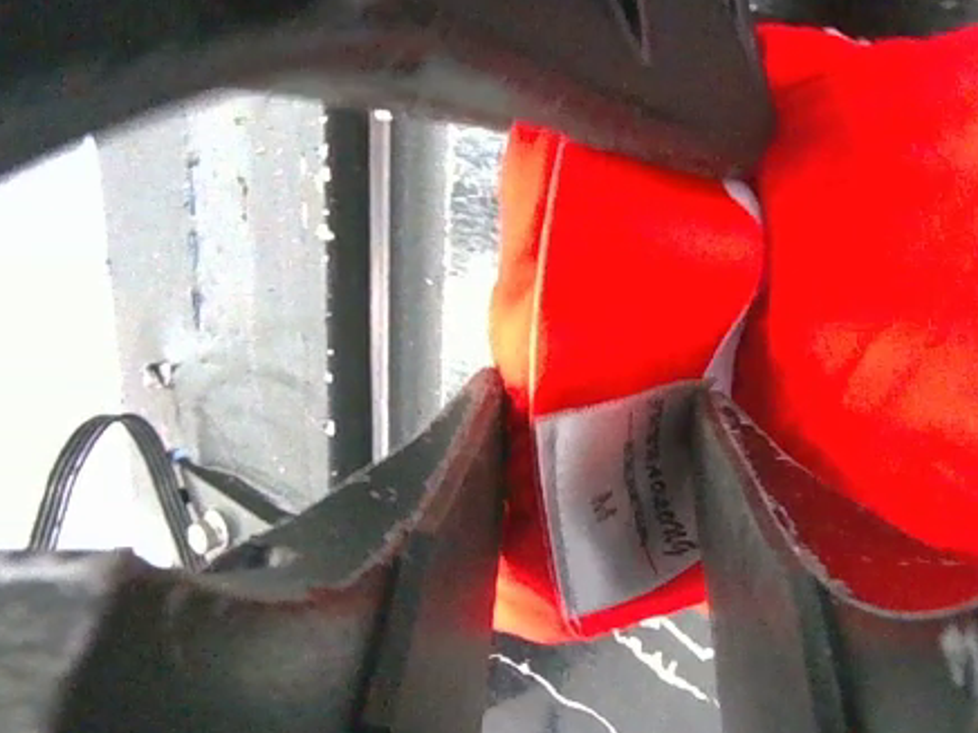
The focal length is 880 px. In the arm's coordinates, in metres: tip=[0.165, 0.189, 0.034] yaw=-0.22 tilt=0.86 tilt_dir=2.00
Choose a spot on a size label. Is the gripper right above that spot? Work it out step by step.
Size label: pixel (613, 460)
Where the gripper would land: (689, 368)
Offset right in the image: about 0.012 m (as if seen from straight overhead; perspective puts the point's pixel left of the landing spot)
Offset up in the image: about -0.002 m
Image right, in the arm's axes = (cos(yaw), sin(yaw)) = (cos(-0.22), sin(-0.22)) = (0.976, -0.218)
Image up, in the arm's axes = (-sin(yaw), cos(yaw)) = (0.218, 0.976)
Move = offset right * image right + offset up * image up = 0.012 * (0.976, -0.218) + (-0.002) * (0.218, 0.976) = (0.011, -0.005) m
Target = tip + move = (0.165, 0.189) + (0.011, -0.005) = (0.176, 0.184) m
Distance to move = sqrt(0.011^2 + (-0.005)^2) = 0.012 m
Lined up (within 0.02 m)? 0.012 < 0.02, so yes
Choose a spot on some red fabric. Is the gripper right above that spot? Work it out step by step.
Red fabric: pixel (967, 187)
Where the gripper would land: (689, 368)
Offset right in the image: about 0.054 m
Offset up in the image: about 0.040 m
Image right, in the arm's axes = (cos(yaw), sin(yaw)) = (cos(-0.22), sin(-0.22)) = (0.976, -0.218)
Image up, in the arm's axes = (-sin(yaw), cos(yaw)) = (0.218, 0.976)
Move = offset right * image right + offset up * image up = 0.054 * (0.976, -0.218) + 0.040 * (0.218, 0.976) = (0.061, 0.027) m
Target = tip + move = (0.165, 0.189) + (0.061, 0.027) = (0.226, 0.216) m
Distance to move = sqrt(0.061^2 + 0.027^2) = 0.067 m
Lined up (within 0.02 m)? 0.067 >= 0.02, so no
